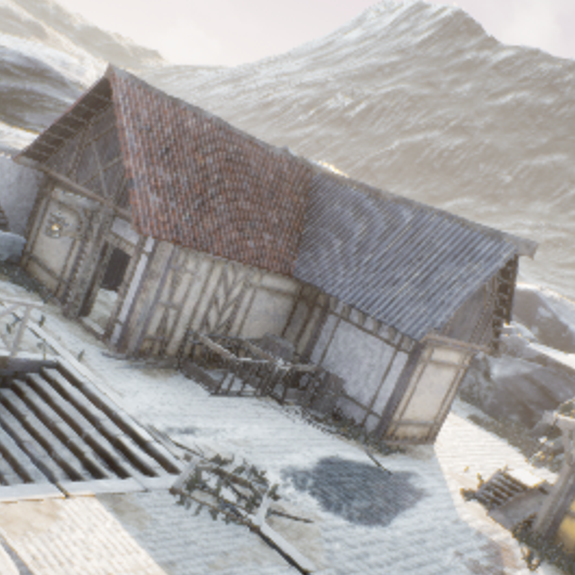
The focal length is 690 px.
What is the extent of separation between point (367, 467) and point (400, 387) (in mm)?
2641

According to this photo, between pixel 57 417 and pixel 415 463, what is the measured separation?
29.6ft

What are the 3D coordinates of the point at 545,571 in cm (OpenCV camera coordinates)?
(517, 574, 1368)

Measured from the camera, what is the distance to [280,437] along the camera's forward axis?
15.1 meters

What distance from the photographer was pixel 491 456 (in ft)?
69.6

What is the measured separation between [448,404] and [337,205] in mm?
6606

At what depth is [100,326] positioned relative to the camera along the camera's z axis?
1774cm

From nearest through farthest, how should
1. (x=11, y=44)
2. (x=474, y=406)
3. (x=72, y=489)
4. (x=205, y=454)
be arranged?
1. (x=72, y=489)
2. (x=205, y=454)
3. (x=474, y=406)
4. (x=11, y=44)

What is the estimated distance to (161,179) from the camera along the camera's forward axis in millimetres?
16151

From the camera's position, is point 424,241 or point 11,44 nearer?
point 424,241

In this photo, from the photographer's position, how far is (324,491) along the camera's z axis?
13.1 meters

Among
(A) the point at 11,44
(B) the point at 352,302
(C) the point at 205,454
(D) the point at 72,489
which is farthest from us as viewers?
(A) the point at 11,44

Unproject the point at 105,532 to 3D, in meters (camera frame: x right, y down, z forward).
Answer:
(-2.37, 3.21, 8.76)

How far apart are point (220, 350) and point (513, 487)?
306 inches

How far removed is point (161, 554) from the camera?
880 cm

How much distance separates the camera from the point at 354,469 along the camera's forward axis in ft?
49.1

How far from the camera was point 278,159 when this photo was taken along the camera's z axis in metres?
20.9

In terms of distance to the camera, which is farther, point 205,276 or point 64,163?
point 64,163

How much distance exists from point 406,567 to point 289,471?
9.80 feet

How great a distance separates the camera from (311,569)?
9821 millimetres

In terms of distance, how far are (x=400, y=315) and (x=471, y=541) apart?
18.1ft

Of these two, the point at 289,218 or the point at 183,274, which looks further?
the point at 289,218

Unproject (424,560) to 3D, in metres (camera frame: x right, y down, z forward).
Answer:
(2.38, 4.80, 11.84)
